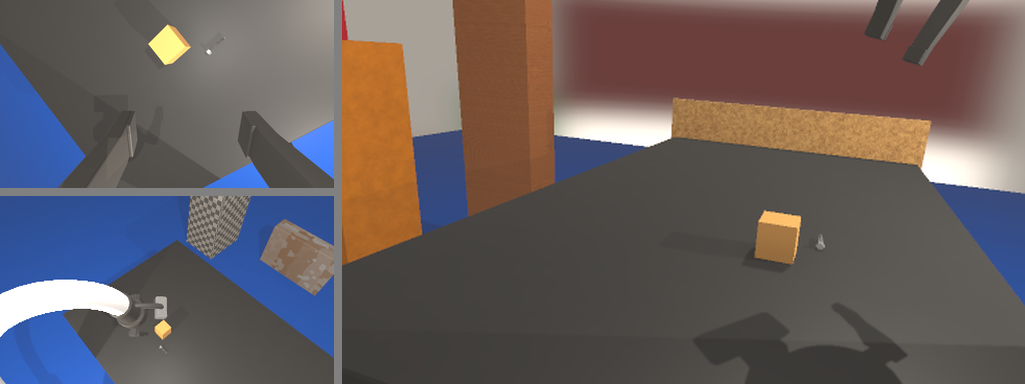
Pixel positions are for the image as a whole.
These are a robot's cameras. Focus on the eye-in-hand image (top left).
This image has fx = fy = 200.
need distance the block at (169,45) to the bolt at (210,50)
Use mm. About 76 millimeters
What is the distance between the camera and the block at (169,45) in mm? About 330 millimeters
So how far away from us is point (193,33) in this picture in mm? About 359 millimeters
Is point (78,13) at less than 800 millimeters from the camera? Yes
